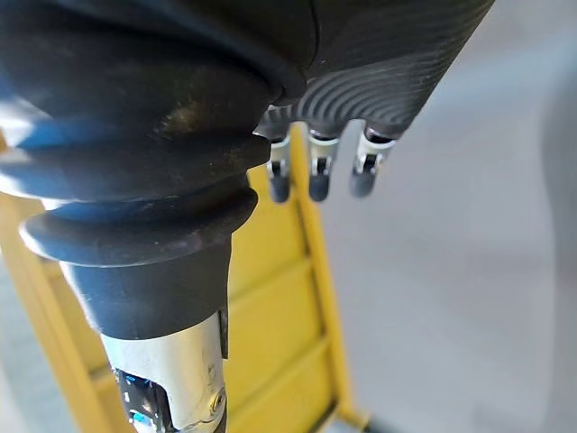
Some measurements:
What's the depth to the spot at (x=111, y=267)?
Depth: 6.6 centimetres.

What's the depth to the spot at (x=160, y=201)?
Depth: 6.2 centimetres.

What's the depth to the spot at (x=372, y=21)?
Depth: 6.0 centimetres.

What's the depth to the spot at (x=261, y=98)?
Depth: 6.5 centimetres.

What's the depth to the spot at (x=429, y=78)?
Depth: 8.1 centimetres.

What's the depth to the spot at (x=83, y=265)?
Depth: 6.3 centimetres.

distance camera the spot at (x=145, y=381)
Close to 8.3 centimetres.

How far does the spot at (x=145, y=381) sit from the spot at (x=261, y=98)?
Close to 8.8 centimetres.

